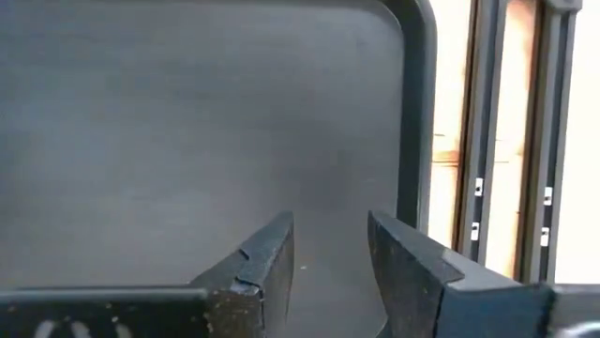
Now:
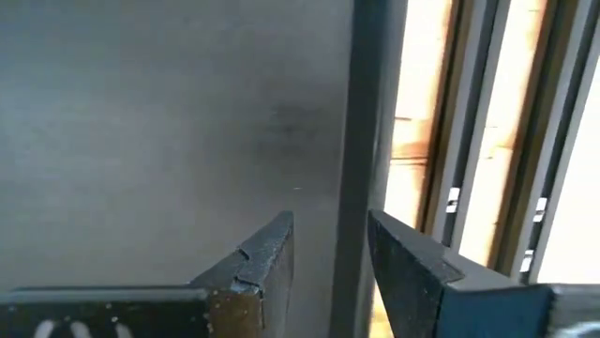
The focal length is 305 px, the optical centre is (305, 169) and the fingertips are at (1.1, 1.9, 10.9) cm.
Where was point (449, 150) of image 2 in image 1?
[472, 157]
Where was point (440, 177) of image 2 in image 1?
[467, 176]
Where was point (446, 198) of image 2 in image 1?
[473, 188]
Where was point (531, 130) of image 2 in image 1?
[533, 143]
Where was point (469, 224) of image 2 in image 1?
[494, 212]
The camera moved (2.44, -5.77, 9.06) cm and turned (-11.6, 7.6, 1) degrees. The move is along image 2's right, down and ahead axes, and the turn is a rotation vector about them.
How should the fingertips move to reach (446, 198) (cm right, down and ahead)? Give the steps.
Match in image 1: (473, 188)
Lens distortion: small
With the camera's turn undone = (473, 188) rotated by (11.6, -7.6, -1) degrees = (424, 124)
Disparity in y = 124 - 198 = -74 px
Pixels from centre = 124 - 169 = -45 px
Depth = (focal length * move down - pixels from centre * move ahead) / disparity = (305 * (-5.77) - (-45) * 9.06) / (-74) = (-1759.85 - (-407.7)) / (-74) = -1352.15 / (-74) = 18.3 cm
Right of the camera = (x - centre x) * depth / focal length = (446 - 305) * 18.3 / 305 = 8.5 cm
Down from the camera = (y - centre y) * depth / focal length = (198 - 169) * 18.3 / 305 = 1.7 cm
From the fingertips = (right, down, depth) - fingertips = (8.5, 1.7, 18.3) - (1.1, 1.9, 10.9) = (7.4, -0.2, 7.4) cm
Between the fingers? no
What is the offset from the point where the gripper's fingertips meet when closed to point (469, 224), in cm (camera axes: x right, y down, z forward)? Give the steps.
Match in image 1: (494, 212)
Lens distortion: small
With the camera's turn undone = (494, 212) rotated by (11.6, -7.6, -1) degrees = (441, 146)
Disparity in y = 146 - 224 = -78 px
Pixels from centre = 146 - 169 = -23 px
Depth = (focal length * move down - pixels from centre * move ahead) / disparity = (305 * (-5.77) - (-23) * 9.06) / (-78) = (-1759.85 - (-208.38)) / (-78) = -1551.47 / (-78) = 19.9 cm
Right of the camera = (x - centre x) * depth / focal length = (469 - 305) * 19.9 / 305 = 10.7 cm
Down from the camera = (y - centre y) * depth / focal length = (224 - 169) * 19.9 / 305 = 3.6 cm
From the fingertips = (right, down, depth) - fingertips = (10.7, 3.6, 19.9) - (1.1, 1.9, 10.9) = (9.6, 1.7, 9.0) cm
Between the fingers? no
